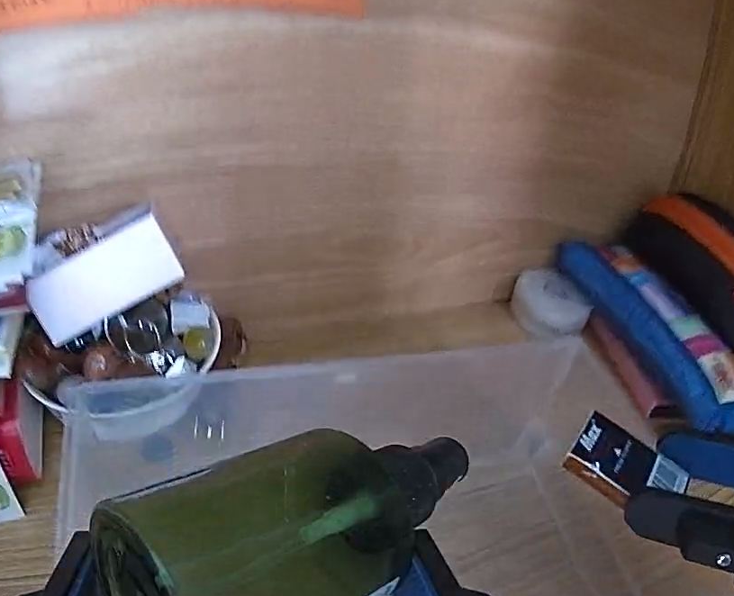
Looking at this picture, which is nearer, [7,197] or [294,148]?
[7,197]

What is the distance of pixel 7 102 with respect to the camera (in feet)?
0.740

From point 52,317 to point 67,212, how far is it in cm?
7.7

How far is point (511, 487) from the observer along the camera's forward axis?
11.49 inches

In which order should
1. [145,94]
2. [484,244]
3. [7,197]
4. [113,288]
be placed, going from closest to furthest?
[7,197]
[113,288]
[145,94]
[484,244]

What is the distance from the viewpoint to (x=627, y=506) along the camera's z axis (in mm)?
156

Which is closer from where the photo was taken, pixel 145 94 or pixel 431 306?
pixel 145 94

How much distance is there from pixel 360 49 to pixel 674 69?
10.99 inches

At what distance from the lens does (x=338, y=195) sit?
0.340 meters

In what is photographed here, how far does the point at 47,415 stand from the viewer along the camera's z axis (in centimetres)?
27.4

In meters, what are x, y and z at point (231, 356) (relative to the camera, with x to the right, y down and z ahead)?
(-0.082, 0.036, 0.330)

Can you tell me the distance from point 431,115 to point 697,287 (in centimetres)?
22.9

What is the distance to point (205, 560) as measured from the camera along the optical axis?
73mm

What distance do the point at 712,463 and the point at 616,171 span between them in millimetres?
318

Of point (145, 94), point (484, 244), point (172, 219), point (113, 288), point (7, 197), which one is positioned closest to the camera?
point (7, 197)

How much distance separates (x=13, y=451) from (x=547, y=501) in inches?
11.11

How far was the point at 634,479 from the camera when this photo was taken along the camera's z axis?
0.160 m

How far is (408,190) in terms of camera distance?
35.9cm

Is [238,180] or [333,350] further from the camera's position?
[333,350]

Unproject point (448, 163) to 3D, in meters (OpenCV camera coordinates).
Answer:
(0.056, -0.090, 0.360)

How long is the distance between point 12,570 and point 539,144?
0.418 m

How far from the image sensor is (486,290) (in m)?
0.437

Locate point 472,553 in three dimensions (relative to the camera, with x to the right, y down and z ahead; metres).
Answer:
(0.057, 0.123, 0.253)
